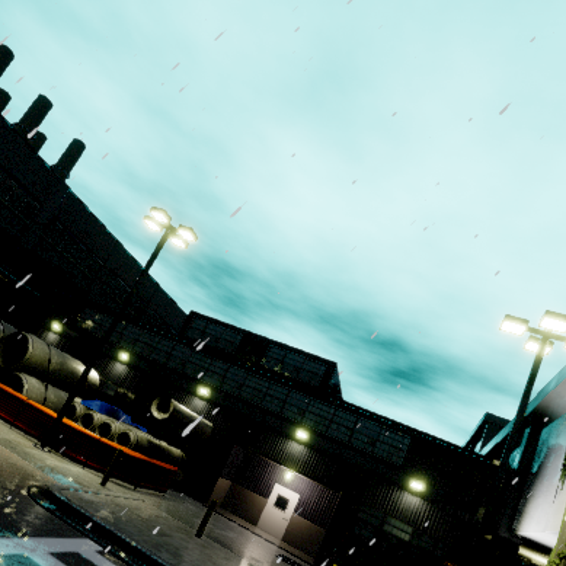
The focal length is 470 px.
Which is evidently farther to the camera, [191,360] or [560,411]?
[191,360]

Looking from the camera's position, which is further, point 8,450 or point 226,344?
point 226,344

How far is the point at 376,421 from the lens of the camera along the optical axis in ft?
74.9

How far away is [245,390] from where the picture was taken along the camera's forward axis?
82.8ft

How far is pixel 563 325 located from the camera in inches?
521

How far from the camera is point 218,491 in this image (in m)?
23.4

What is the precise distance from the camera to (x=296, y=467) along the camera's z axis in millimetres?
22467

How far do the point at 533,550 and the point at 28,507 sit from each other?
22960 mm

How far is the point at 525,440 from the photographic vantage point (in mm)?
21557

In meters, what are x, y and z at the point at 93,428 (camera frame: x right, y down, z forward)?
(-8.51, 6.60, 19.69)

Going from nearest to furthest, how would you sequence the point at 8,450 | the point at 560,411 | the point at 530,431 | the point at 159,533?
1. the point at 159,533
2. the point at 8,450
3. the point at 560,411
4. the point at 530,431

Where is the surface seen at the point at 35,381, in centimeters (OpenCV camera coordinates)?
(-1156, 470, 2061)

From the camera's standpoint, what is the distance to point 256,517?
23.4m

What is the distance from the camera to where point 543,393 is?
1899cm

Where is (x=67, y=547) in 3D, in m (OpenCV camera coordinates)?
(-4.09, 5.04, 7.99)

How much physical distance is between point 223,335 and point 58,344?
10772 mm

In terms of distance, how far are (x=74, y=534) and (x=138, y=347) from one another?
65.1ft

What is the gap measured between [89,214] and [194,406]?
20620 millimetres

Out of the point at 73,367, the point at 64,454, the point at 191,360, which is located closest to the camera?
the point at 64,454

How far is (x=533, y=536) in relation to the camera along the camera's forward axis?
17207mm

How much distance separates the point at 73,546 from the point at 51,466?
6.56 metres

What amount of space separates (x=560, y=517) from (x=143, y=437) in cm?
1606

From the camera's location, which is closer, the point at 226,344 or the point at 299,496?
the point at 299,496
